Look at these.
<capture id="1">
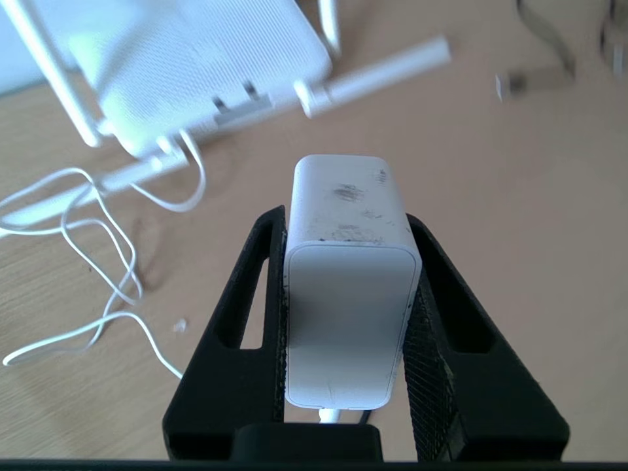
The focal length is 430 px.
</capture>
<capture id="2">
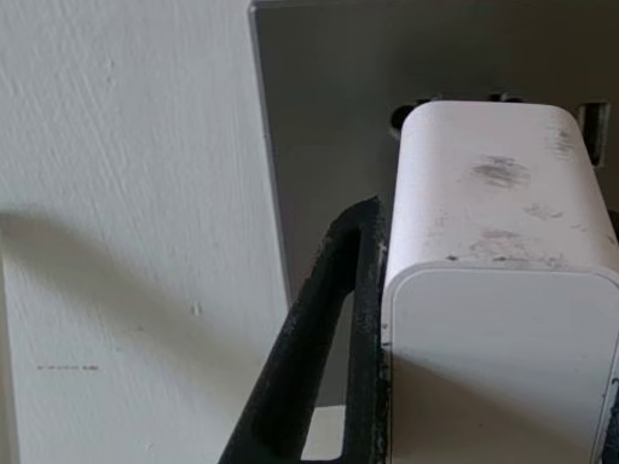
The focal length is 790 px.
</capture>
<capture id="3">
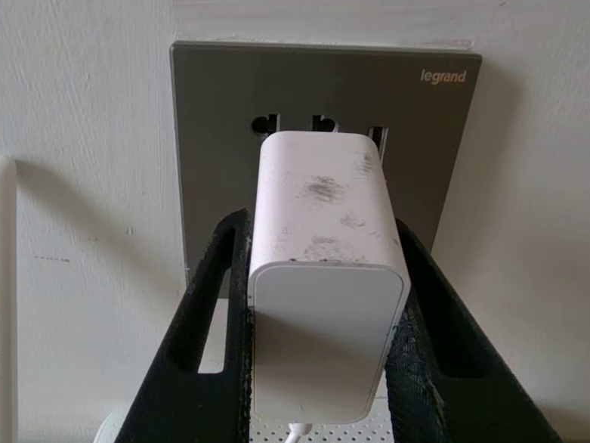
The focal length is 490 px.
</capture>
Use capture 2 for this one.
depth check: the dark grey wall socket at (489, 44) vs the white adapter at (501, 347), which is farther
the dark grey wall socket
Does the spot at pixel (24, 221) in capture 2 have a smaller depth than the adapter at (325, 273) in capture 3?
no
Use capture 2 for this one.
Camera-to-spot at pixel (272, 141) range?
144 millimetres
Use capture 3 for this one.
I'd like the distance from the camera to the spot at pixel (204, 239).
166 millimetres
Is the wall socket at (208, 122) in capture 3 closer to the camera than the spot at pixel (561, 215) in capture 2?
no
